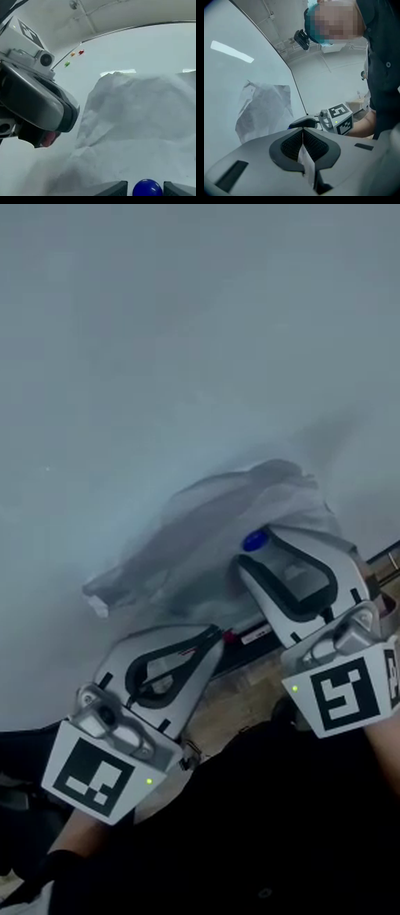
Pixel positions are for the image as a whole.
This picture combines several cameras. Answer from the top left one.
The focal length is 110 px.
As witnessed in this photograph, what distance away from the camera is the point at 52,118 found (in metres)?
0.094

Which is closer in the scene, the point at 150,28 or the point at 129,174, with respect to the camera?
the point at 129,174

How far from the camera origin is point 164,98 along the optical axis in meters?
0.142

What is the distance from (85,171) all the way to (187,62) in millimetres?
250

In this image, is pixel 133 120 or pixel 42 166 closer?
pixel 133 120

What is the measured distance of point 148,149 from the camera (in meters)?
0.110

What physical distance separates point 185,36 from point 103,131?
31.4 cm

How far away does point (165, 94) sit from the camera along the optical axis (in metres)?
0.144

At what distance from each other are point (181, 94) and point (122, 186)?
0.136 meters

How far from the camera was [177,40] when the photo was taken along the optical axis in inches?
9.56

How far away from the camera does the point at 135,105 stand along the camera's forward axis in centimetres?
16.3

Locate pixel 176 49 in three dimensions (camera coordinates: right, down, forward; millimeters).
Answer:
(159, -118, 215)

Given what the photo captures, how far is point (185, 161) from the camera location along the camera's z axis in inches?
3.05

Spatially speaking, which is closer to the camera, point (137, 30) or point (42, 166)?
point (42, 166)

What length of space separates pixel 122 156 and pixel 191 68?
0.595 feet

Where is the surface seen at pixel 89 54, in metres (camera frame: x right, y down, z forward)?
(-0.037, -0.156, 0.449)

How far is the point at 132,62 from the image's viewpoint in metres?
0.255
